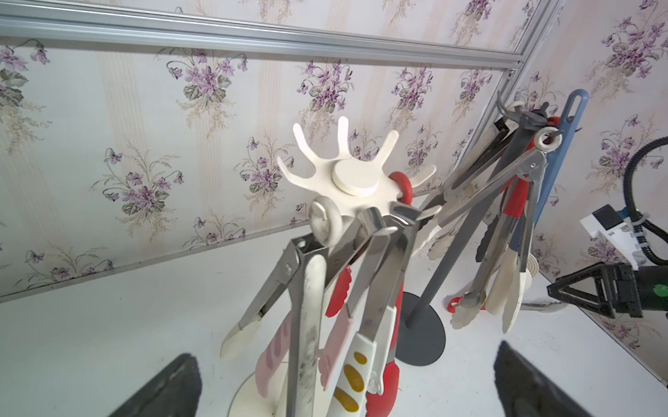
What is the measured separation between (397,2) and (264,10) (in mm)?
254

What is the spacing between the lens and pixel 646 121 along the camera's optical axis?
60.6cm

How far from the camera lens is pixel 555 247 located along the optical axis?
805 mm

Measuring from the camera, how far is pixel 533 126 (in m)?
0.312

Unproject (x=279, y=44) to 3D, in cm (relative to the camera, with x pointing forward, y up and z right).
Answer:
(43.9, 22.6, -8.0)

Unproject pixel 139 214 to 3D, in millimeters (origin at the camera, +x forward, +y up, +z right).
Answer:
(531, -8, -328)

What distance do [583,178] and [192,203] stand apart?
0.902m

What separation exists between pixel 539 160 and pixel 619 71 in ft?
1.899

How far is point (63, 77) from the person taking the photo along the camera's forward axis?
0.372 meters

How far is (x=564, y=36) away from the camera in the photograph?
2.283 feet

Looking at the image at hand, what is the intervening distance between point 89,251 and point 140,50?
325 millimetres

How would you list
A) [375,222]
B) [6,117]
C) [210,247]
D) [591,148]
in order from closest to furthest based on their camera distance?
[375,222] < [6,117] < [210,247] < [591,148]

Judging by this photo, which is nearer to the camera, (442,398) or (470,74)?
(442,398)

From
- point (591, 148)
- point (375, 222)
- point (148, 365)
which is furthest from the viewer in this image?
point (591, 148)

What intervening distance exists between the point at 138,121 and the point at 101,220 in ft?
0.567

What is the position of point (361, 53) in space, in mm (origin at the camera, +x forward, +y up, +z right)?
(512, 252, 48)

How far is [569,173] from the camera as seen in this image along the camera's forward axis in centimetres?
74.6

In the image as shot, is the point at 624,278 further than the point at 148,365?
No

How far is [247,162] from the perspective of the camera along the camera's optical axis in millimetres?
583

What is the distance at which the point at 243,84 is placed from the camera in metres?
0.494

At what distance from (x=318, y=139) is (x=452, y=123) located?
430mm

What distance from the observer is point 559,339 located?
0.624 meters
